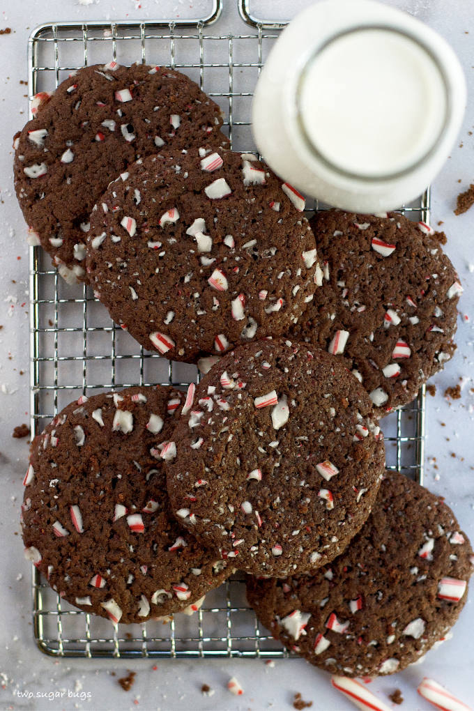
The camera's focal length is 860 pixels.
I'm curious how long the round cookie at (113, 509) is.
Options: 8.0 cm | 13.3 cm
8.0 cm
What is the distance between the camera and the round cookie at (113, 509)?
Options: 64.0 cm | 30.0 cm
30.0 cm
